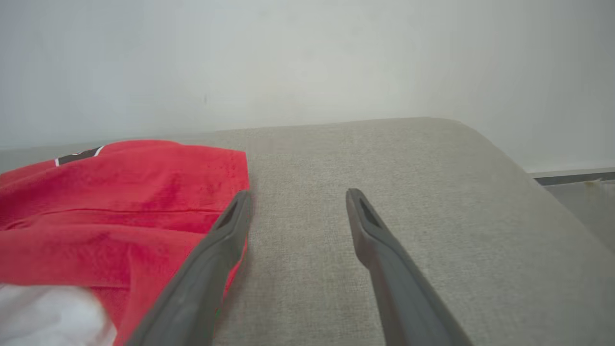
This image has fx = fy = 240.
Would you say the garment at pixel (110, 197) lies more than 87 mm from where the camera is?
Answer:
Yep.
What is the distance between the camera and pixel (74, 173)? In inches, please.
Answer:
7.8
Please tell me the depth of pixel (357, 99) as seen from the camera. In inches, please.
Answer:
19.7
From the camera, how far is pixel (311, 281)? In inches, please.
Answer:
7.0
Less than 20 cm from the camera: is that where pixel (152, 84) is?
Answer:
Nope.
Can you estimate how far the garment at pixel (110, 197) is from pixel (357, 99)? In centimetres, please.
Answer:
45.7
